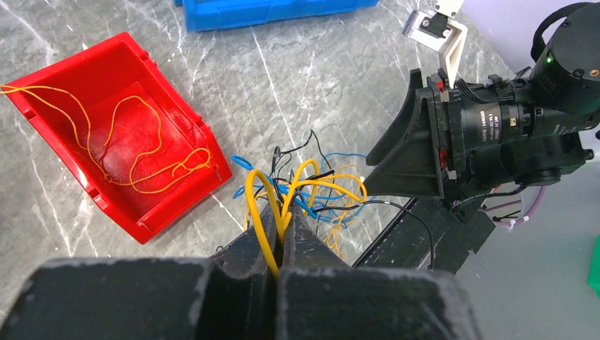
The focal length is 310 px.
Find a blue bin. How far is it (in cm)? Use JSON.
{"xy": [211, 14], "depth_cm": 37.4}
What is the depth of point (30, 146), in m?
0.327
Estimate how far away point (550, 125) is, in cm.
25.6
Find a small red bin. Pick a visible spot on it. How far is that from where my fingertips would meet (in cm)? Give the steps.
Where the fingertips would meet: at (286, 207), depth: about 14.9 cm
Small red bin: at (111, 72), depth: about 32.9 cm
Forward = object depth - fingertip depth = 32.9 - 14.9 = 18.0 cm
Right of the fingertips: about -19.8 cm
Down from the fingertips: about -12.5 cm
Distance = sqrt(forward^2 + right^2 + down^2) = sqrt(18.0^2 + (-19.8)^2 + (-12.5)^2) = 29.5 cm
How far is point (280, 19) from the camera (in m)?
0.465
